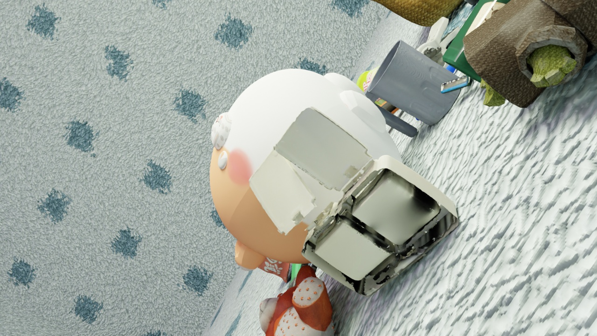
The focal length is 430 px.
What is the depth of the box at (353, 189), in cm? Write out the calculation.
Edges: (273, 147), (421, 258)
Real size ≈ 18.7 cm
Size in the image = √((421 − 273)² + (258 − 147)²) = 185 px
Depth = focal length × real size / size in the image = 430 × 18.7 / 185 = 43.5 cm
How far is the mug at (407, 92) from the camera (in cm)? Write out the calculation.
Edges: (377, 69), (446, 114)
Real size ≈ 12.0 cm
Size in the image = √((446 − 377)² + (114 − 69)²) = 82 px
Depth = focal length × real size / size in the image = 430 × 12.0 / 82 = 62.9 cm
